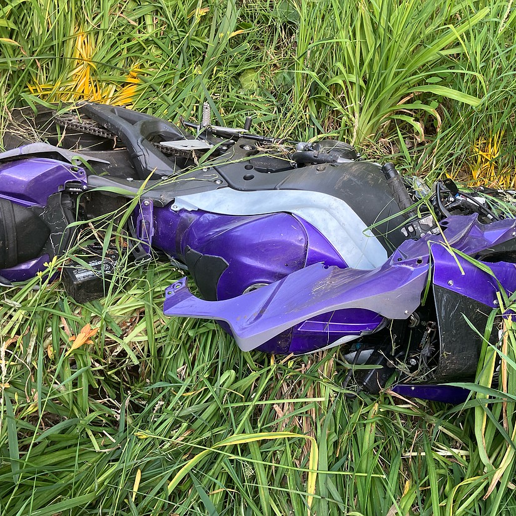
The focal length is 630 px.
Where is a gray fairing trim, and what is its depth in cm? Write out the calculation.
Pixel: (305, 208)
Edges: (175, 198), (386, 252)
Size in pixels = √((386 − 175)² + (252 − 198)²) = 218 px
Physical size ≈ 55.0 cm
Depth = focal length × physical size ÷ size in pixels = 630 × 55.0 ÷ 218 = 158.9 cm
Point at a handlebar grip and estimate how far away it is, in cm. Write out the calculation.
Pixel: (397, 186)
Edges: (386, 163), (407, 208)
Size in pixels = √((407 − 386)² + (208 − 163)²) = 50 px
Physical size ≈ 12.8 cm
Depth = focal length × physical size ÷ size in pixels = 630 × 12.8 ÷ 50 = 161.3 cm
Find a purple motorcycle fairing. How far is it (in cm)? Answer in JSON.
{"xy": [361, 284], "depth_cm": 142.9}
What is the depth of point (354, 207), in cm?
160.2
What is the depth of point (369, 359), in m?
1.648
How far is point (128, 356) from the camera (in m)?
1.794
